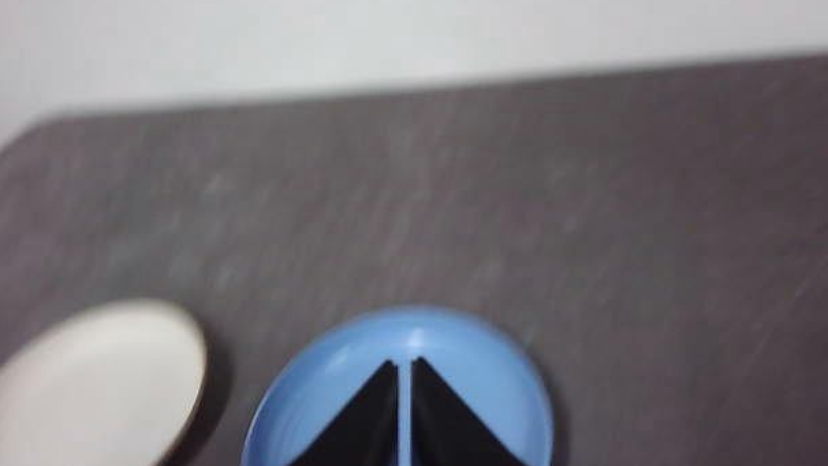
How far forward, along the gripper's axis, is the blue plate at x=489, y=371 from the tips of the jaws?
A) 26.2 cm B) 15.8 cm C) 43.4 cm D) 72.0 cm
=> A) 26.2 cm
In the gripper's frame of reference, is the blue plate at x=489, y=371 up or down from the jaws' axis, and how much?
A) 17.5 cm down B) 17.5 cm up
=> A) 17.5 cm down
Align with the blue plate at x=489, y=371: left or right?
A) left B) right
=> B) right
